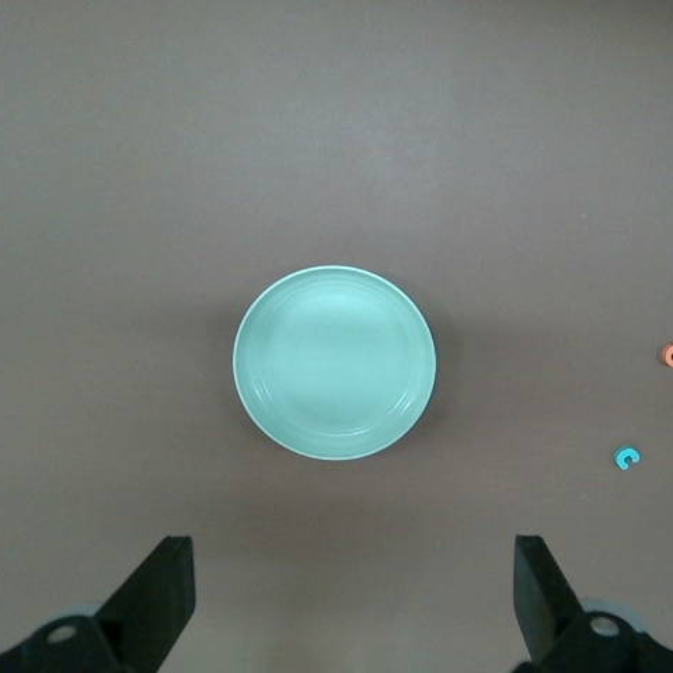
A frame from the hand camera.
- lateral gap from the fingertips to the green plate at (334, 351): left 4.6 cm
- forward gap from the jaw tips along the tool axis to the green plate at (334, 351): 38.7 cm
- Image vertical correction to aim the jaws at the green plate at (334, 351): up
